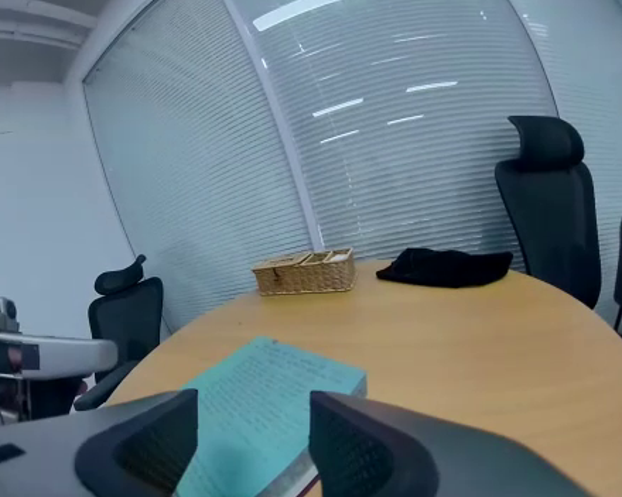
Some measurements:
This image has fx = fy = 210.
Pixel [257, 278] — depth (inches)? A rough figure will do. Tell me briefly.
Pixel [257, 278] lies at roughly 26 inches from the camera.
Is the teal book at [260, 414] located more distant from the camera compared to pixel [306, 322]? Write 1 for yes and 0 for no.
0
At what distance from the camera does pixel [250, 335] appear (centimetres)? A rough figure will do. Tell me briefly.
Pixel [250, 335] is at a depth of 43 centimetres.
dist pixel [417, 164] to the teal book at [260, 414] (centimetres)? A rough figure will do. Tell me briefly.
The real-world distance between pixel [417, 164] and the teal book at [260, 414] is approximately 80 centimetres.
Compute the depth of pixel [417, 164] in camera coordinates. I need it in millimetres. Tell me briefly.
The camera sees pixel [417, 164] at a depth of 700 millimetres.
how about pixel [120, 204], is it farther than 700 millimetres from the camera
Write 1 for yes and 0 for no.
1
